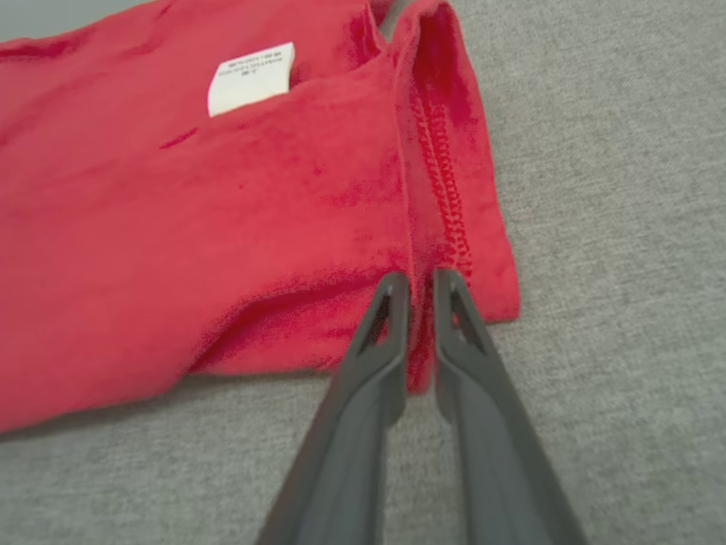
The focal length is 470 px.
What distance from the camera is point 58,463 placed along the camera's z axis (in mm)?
127

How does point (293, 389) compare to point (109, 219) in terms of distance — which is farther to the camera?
point (109, 219)

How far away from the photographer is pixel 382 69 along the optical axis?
0.134 m

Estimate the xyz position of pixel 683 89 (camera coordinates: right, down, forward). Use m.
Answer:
(0.096, -0.055, 0.130)

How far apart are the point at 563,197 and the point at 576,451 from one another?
0.064 metres

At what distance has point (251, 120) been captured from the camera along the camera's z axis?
0.142 meters

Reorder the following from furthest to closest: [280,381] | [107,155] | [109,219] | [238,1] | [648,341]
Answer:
[238,1] > [107,155] > [109,219] > [280,381] > [648,341]

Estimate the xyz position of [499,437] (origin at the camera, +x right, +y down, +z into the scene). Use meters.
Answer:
(0.018, 0.022, 0.063)

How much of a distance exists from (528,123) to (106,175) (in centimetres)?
13.8

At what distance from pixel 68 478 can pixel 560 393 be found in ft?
0.394

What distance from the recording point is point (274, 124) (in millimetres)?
137

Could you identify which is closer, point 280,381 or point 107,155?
point 280,381

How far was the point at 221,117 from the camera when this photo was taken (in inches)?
5.81

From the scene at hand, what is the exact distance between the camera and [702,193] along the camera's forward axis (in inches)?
4.36

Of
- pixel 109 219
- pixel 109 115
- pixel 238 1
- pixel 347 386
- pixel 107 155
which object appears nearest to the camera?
pixel 347 386

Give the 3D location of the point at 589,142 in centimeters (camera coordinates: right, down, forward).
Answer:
(6.5, -3.7, 12.9)

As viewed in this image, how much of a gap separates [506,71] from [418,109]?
0.163 feet

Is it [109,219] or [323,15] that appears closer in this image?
[109,219]

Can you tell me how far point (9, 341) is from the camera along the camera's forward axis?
0.450ft

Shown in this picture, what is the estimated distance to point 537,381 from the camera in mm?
100

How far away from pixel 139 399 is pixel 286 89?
9.6 cm

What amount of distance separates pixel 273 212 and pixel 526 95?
0.088 m

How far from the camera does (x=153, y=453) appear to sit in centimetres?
12.0
